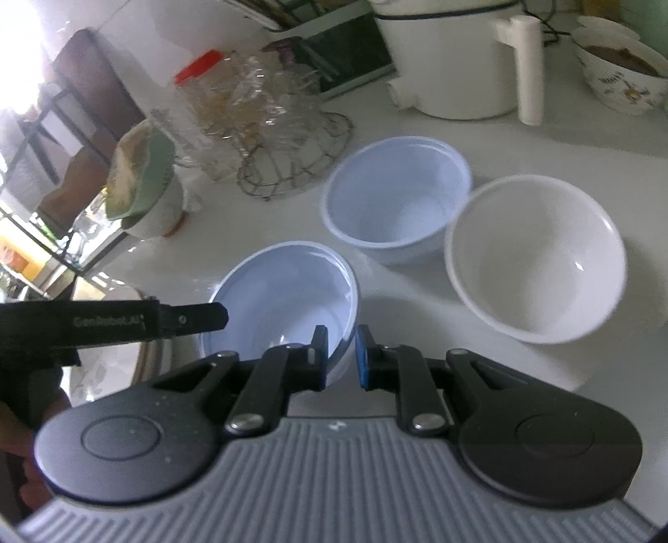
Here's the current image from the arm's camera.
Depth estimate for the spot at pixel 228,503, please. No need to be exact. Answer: about 0.03 meters
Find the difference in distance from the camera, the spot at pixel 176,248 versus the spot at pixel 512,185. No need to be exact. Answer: about 0.20 meters
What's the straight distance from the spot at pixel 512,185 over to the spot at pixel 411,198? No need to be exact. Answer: about 0.10 meters
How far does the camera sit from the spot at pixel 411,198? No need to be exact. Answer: about 0.27 meters
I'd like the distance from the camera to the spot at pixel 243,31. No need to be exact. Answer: about 0.40 meters
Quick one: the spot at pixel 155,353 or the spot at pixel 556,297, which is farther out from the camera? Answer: the spot at pixel 155,353
